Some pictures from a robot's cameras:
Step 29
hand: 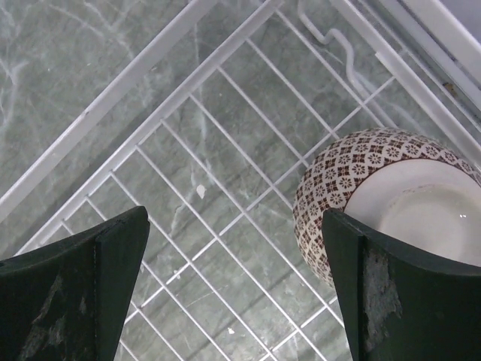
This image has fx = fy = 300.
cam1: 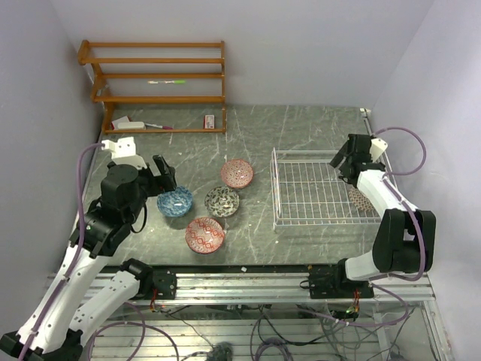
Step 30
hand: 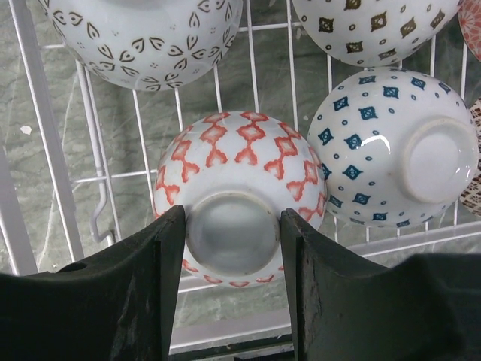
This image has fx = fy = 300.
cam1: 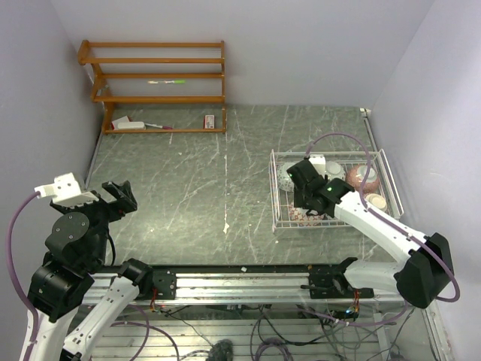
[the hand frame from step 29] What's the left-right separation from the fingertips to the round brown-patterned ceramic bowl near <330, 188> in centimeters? Right by 4.9cm.
